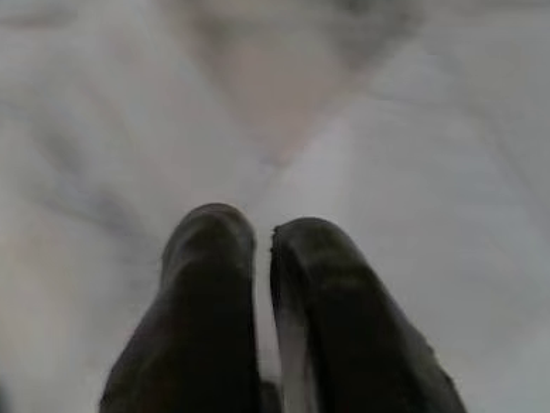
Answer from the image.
Seen from the camera, point (13, 255) lies at a depth of sixty-four centimetres.
Point (13, 255) lies at a distance from point (110, 217) of about thirteen centimetres.
The distance of point (153, 171) from point (171, 70) is about twelve centimetres.
In camera coordinates, point (60, 135) has a depth of sixty-six centimetres.
